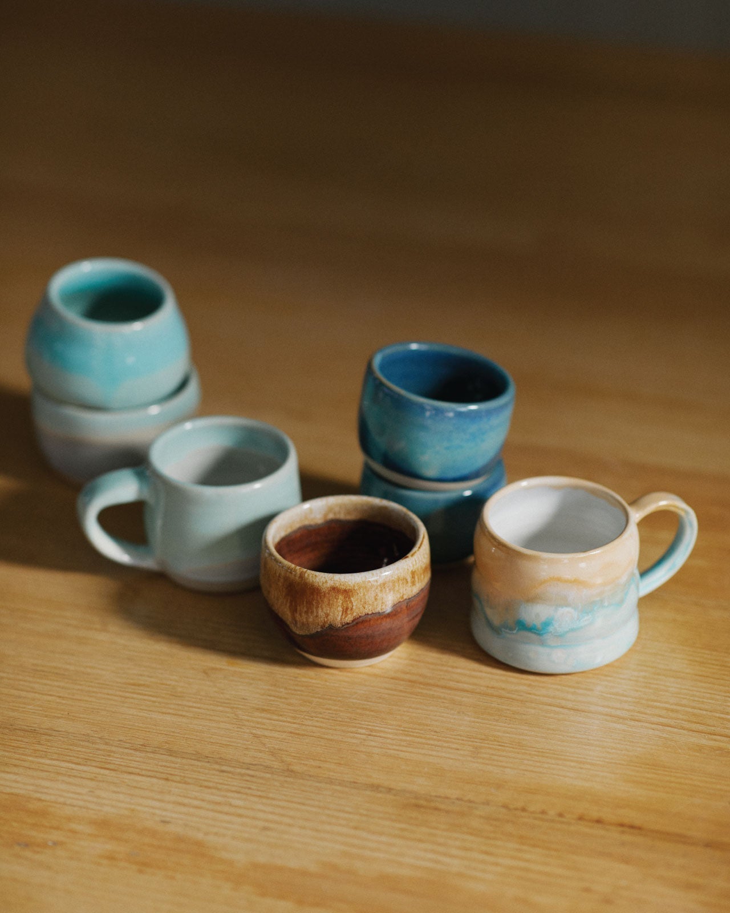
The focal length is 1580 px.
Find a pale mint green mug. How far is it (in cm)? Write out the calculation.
Location: (200, 501)
Opposite edges: (94, 547), (296, 459)
Size in the image = sqrt((296 - 94)**2 + (547 - 459)**2) = 220 px
Real size ~ 10.2 cm
Distance = focal length * real size / size in the image = 1580 * 10.2 / 220 = 73.3 cm
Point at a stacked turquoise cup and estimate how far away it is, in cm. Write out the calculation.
Location: (108, 365)
Opposite edges: (91, 477), (121, 259)
Size in the image = sqrt((121 - 91)**2 + (477 - 259)**2) = 220 px
Real size ~ 11.1 cm
Distance = focal length * real size / size in the image = 1580 * 11.1 / 220 = 79.7 cm
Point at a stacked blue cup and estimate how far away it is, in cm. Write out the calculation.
Location: (436, 437)
Opposite edges: (424, 342), (450, 561)
Size in the image = sqrt((450 - 424)**2 + (561 - 342)**2) = 221 px
Real size ~ 10.3 cm
Distance = focal length * real size / size in the image = 1580 * 10.3 / 221 = 73.6 cm
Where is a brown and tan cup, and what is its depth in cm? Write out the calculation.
Location: (347, 577)
Opposite edges: (328, 499), (367, 665)
Size in the image = sqrt((367 - 328)**2 + (665 - 499)**2) = 171 px
Real size ~ 7.3 cm
Distance = focal length * real size / size in the image = 1580 * 7.3 / 171 = 67.5 cm
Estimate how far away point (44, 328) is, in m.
0.790
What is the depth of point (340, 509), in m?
0.715
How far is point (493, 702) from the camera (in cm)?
68.5
